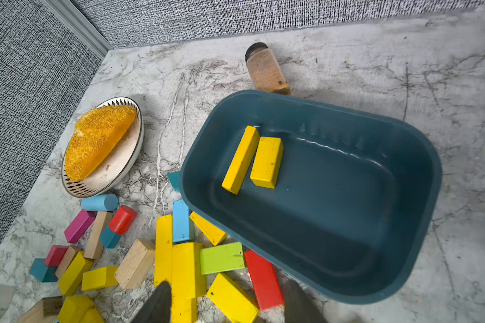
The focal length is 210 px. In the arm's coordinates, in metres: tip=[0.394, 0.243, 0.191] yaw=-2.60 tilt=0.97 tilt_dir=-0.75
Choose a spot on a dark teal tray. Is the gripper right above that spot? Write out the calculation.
Dark teal tray: pixel (338, 226)
Going straight down, the gripper lands at: (285, 288)
Gap right in the image ≈ 0.068 m
Gap up in the image ≈ 0.061 m
Image right, in the arm's axes = (cos(yaw), sin(yaw)) = (cos(-2.60), sin(-2.60)) = (-0.857, -0.516)
Image up, in the arm's axes = (-sin(yaw), cos(yaw)) = (0.516, -0.857)
Move = gap right * image right + gap up * image up = 0.068 * (-0.857, -0.516) + 0.061 * (0.516, -0.857) = (-0.027, -0.087) m
Goal = tip + move = (0.394, 0.243) + (-0.027, -0.087) = (0.367, 0.156) m
Distance to move = sqrt((-0.027)^2 + (-0.087)^2) = 0.091 m
Lined up (within 0.02 m)? 0.091 >= 0.02, so no
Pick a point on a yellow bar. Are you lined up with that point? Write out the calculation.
Yellow bar: pixel (248, 143)
Going straight down, the gripper lands at: (285, 288)
Gap right in the image ≈ -0.024 m
Gap up in the image ≈ 0.169 m
Image right, in the arm's axes = (cos(yaw), sin(yaw)) = (cos(-2.60), sin(-2.60)) = (-0.857, -0.516)
Image up, in the arm's axes = (-sin(yaw), cos(yaw)) = (0.516, -0.857)
Move = gap right * image right + gap up * image up = -0.024 * (-0.857, -0.516) + 0.169 * (0.516, -0.857) = (0.108, -0.132) m
Goal = tip + move = (0.394, 0.243) + (0.108, -0.132) = (0.502, 0.111) m
Distance to move = sqrt(0.108^2 + (-0.132)^2) = 0.171 m
Lined up (within 0.02 m)? 0.171 >= 0.02, so no
